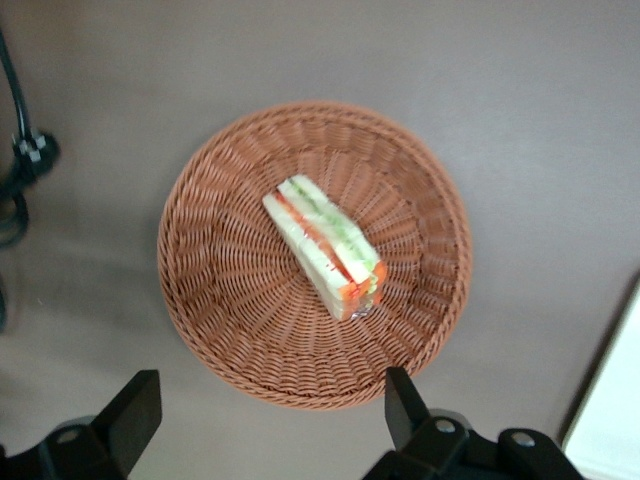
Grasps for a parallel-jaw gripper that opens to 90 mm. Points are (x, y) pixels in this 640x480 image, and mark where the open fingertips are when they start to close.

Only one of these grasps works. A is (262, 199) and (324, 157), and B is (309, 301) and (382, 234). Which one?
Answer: B

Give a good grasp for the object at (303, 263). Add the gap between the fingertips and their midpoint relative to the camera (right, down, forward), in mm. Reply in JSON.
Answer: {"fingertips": [[292, 285], [376, 215]], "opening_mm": 89, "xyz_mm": [9, 5, 313]}

